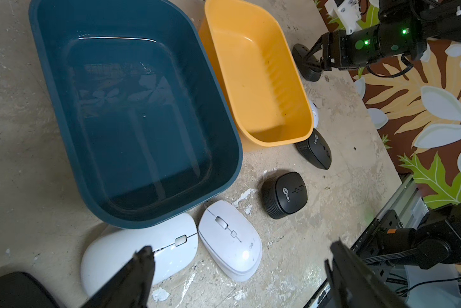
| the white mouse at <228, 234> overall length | 9 cm |
